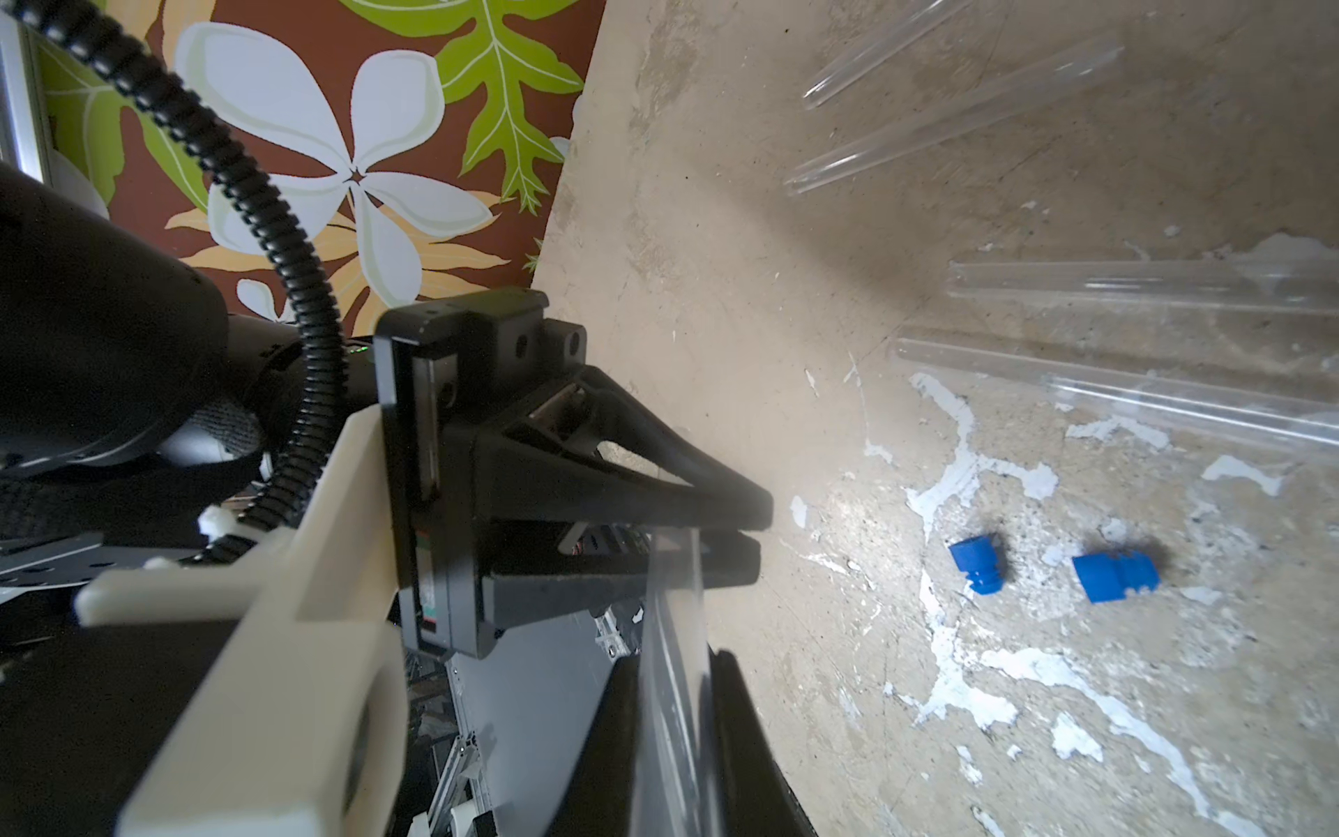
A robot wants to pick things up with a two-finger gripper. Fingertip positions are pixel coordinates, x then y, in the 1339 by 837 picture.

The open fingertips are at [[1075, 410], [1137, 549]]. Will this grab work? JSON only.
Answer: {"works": false, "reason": "finger_hits_object"}

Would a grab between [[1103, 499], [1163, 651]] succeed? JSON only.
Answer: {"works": true}

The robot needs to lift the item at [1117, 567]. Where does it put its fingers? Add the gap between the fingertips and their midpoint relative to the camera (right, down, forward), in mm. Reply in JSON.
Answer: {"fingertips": [[1096, 516], [1146, 628]], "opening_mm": 37, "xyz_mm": [165, 52, 170]}

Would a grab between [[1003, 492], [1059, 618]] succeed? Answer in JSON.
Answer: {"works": false, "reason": "misses"}

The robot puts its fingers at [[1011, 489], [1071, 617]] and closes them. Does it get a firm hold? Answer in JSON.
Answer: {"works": false, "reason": "misses"}

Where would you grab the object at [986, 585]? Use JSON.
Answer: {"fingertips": [[942, 572], [1031, 552]]}

